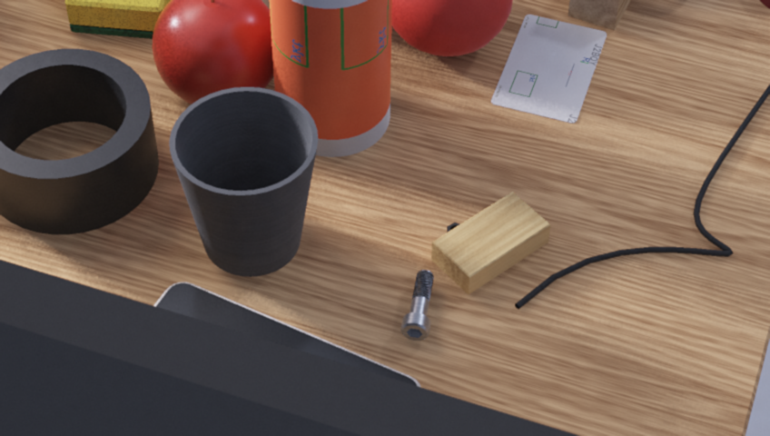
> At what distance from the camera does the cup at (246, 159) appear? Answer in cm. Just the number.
89.3
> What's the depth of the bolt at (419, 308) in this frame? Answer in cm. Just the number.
85.4
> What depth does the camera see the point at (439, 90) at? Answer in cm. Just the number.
98.0
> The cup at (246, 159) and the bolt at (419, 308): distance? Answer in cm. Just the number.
13.3
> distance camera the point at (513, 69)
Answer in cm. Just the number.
99.2
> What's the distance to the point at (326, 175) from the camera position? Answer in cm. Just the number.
93.3
